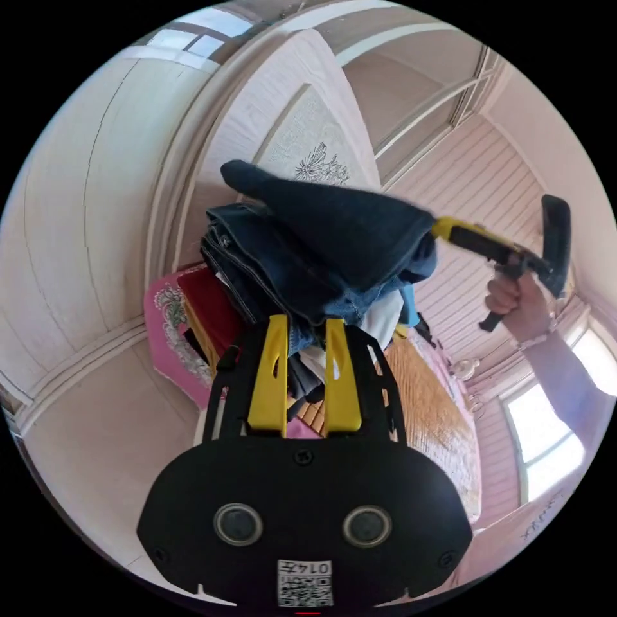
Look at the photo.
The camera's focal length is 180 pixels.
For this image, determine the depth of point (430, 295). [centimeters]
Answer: 218.9cm
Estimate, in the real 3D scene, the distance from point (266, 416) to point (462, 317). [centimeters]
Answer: 300.0cm
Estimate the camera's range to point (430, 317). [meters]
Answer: 2.303m
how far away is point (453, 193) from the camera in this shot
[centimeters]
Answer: 173.7cm
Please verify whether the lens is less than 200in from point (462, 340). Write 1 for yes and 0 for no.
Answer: 1
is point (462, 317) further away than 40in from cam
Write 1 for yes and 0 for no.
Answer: 1
